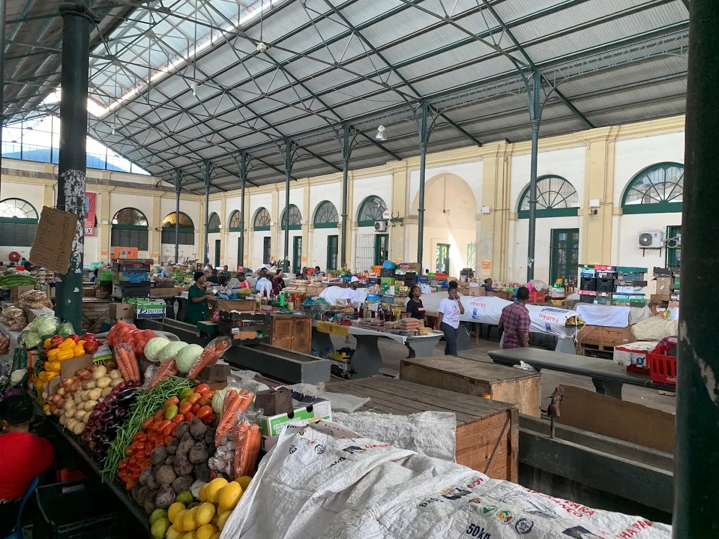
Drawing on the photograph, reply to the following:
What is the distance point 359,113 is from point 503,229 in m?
7.09

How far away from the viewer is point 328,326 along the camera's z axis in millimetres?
8055

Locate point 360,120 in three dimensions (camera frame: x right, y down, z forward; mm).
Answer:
(52, -5845, 19672)

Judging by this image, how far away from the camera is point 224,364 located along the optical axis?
3252mm

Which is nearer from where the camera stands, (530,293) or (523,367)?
(523,367)

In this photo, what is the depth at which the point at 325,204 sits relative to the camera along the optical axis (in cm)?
2623

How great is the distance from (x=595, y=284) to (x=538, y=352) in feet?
18.8

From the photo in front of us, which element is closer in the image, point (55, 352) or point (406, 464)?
point (406, 464)

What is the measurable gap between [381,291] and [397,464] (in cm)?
1097

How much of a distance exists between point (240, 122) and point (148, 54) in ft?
14.7

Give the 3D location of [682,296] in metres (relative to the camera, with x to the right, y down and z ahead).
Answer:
(0.67, 0.06, 1.04)

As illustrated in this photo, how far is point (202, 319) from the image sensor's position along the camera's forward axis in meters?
7.96

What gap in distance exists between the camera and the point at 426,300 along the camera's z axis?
511 inches

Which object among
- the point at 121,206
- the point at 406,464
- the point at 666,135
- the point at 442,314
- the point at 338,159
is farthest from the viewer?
the point at 121,206

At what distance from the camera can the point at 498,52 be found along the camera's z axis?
1400 centimetres

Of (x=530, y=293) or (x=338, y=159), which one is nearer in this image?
(x=530, y=293)

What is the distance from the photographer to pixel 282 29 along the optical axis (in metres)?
16.1

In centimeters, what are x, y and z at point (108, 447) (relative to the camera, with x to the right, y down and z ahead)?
(-150, 107, 300)

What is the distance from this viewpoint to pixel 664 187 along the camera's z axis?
14984 mm

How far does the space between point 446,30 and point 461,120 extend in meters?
4.91

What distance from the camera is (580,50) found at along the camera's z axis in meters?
13.3

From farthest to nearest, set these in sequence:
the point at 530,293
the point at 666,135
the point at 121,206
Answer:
1. the point at 121,206
2. the point at 666,135
3. the point at 530,293

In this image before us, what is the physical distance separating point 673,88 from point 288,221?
1616cm
